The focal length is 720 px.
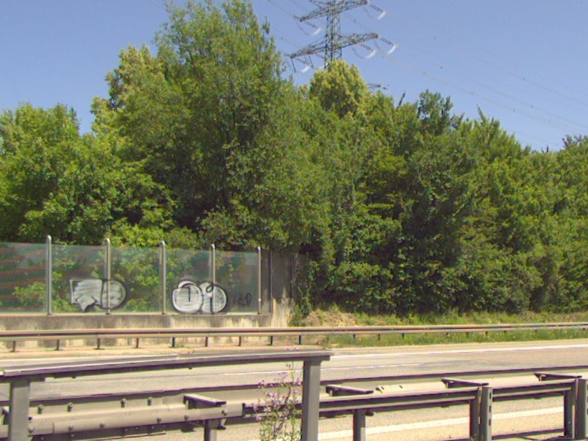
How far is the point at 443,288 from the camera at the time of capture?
121ft

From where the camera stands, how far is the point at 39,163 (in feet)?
84.5

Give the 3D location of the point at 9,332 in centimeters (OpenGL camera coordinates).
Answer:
(-858, -324, -2116)

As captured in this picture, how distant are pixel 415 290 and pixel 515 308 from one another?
827cm

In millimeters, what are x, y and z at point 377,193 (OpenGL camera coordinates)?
(4302, 1333, -38001)

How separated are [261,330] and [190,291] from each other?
294 centimetres

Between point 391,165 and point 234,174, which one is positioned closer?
point 234,174

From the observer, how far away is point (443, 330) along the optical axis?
31418 mm

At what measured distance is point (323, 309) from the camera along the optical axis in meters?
33.6

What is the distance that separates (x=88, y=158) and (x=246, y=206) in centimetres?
652

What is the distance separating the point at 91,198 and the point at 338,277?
13261mm

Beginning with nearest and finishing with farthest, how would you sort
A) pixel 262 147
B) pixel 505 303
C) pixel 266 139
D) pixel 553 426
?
pixel 553 426 → pixel 262 147 → pixel 266 139 → pixel 505 303

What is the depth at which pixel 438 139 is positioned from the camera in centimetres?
3533

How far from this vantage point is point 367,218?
3590 centimetres

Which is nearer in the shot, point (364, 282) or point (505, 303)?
point (364, 282)

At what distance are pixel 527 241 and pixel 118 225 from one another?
1006 inches

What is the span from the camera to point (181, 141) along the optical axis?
3011cm

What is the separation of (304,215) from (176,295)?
24.8 feet

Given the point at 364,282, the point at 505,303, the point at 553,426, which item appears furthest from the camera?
the point at 505,303

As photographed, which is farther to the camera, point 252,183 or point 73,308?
point 252,183

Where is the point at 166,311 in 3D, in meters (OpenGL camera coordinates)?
(-4.57, -3.11, -25.42)

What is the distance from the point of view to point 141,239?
2789 cm

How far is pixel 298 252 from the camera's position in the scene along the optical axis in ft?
110
